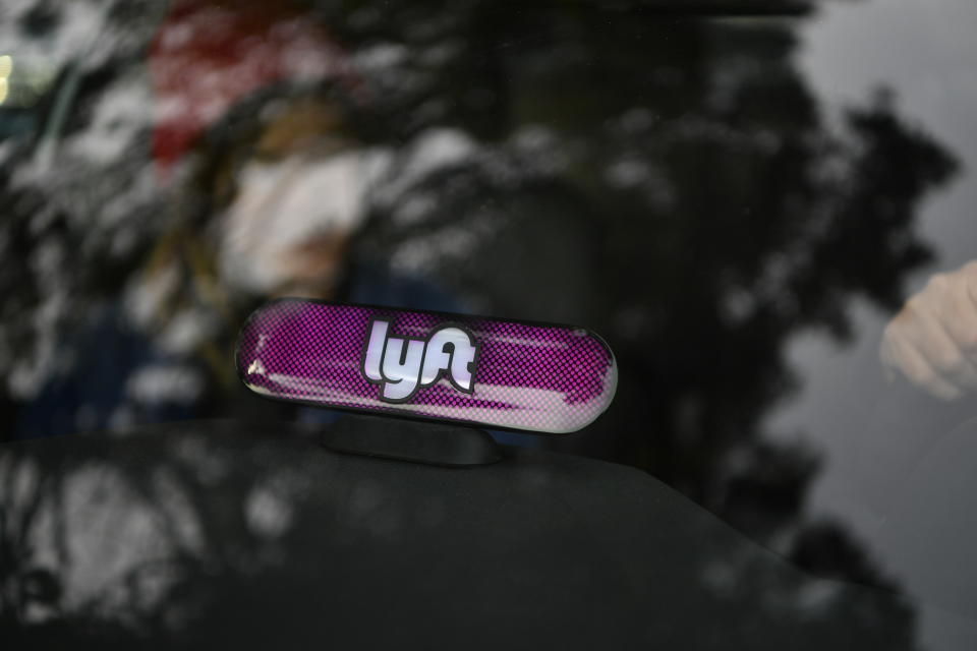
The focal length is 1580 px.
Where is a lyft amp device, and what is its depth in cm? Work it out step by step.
Location: (426, 365)
Endpoints: (240, 344), (616, 383)
Size in the image = sqrt((616 - 240)**2 + (383 - 344)**2) = 378 px
Actual size ~ 21.5 cm
Distance from the camera = focal length * actual size / size in the image = 1580 * 21.5 / 378 = 89.9 cm
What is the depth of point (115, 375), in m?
0.955
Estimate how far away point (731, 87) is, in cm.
89.0
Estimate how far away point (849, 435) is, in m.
0.851
